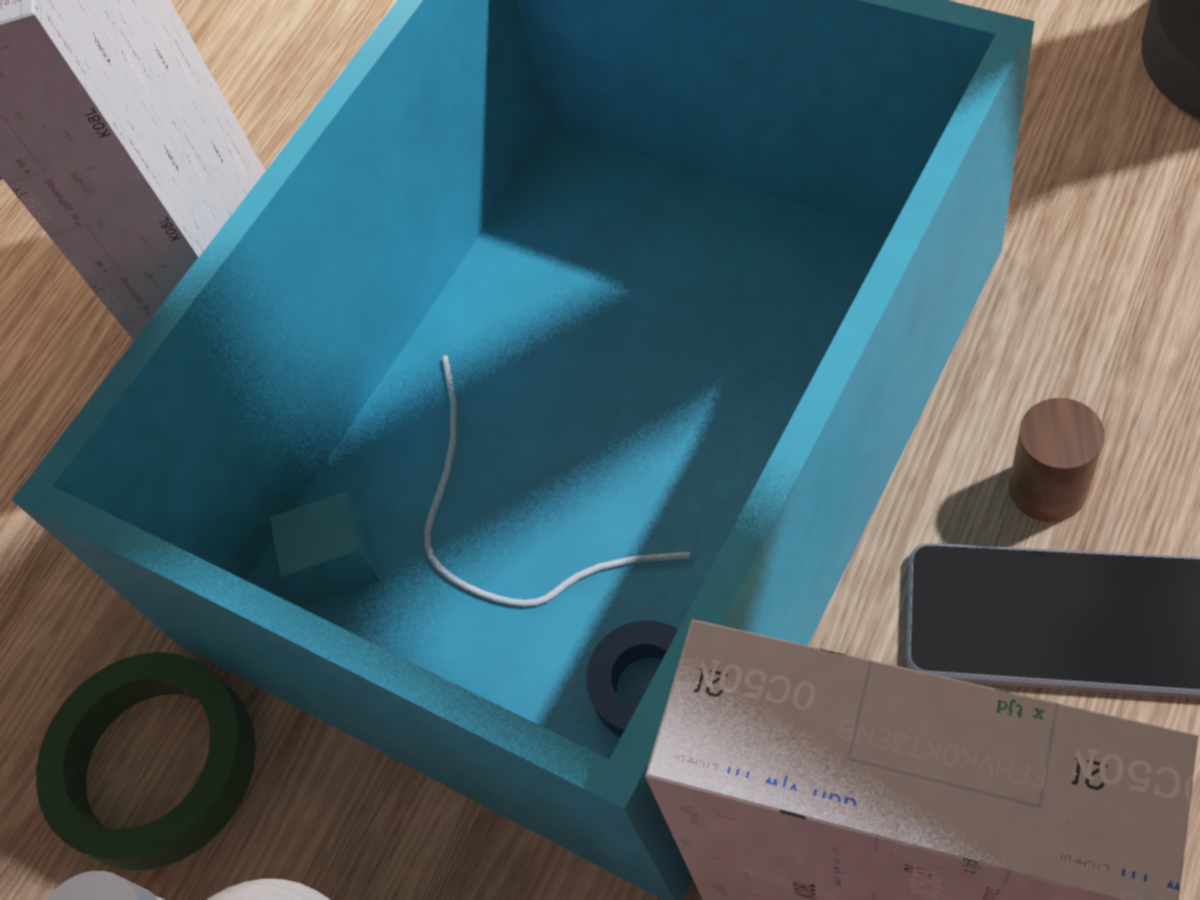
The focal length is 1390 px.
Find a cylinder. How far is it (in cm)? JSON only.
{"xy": [1055, 459], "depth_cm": 64.6}
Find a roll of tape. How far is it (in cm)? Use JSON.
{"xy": [90, 724], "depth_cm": 70.7}
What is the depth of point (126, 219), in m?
0.64
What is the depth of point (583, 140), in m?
0.86
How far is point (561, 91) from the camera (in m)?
0.83
